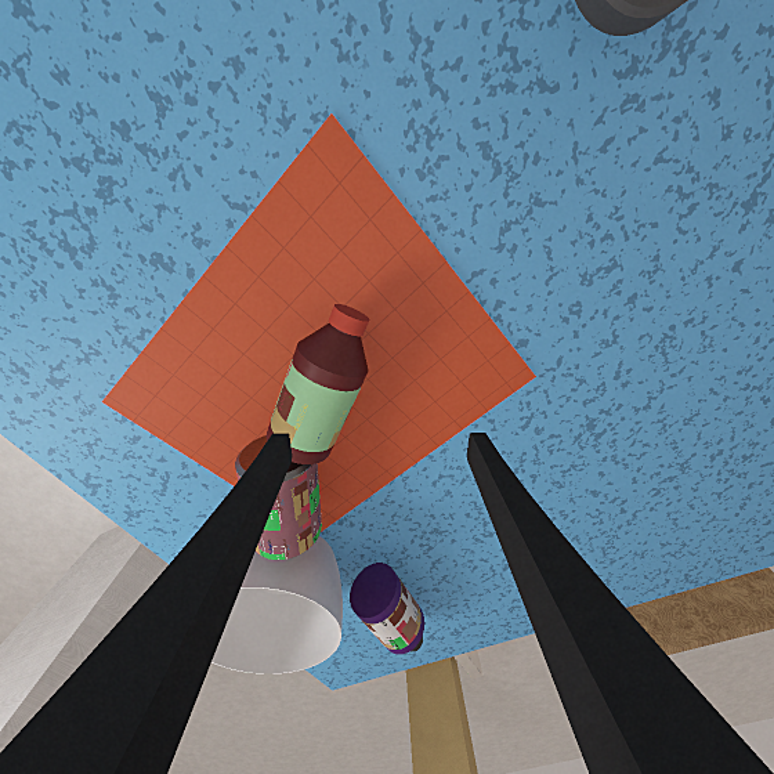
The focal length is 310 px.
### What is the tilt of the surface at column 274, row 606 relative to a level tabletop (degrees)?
Approx. 72 deg.

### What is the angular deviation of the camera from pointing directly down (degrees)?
Approx. 27 deg.

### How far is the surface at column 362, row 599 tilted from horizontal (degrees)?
Approx. 90 deg.

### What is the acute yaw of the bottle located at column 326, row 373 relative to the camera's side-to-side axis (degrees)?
Approx. 65 deg.

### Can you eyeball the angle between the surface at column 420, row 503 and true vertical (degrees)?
Approx. 90 deg.

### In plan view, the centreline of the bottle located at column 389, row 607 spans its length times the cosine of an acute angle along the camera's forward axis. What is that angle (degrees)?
Approx. 21 deg.

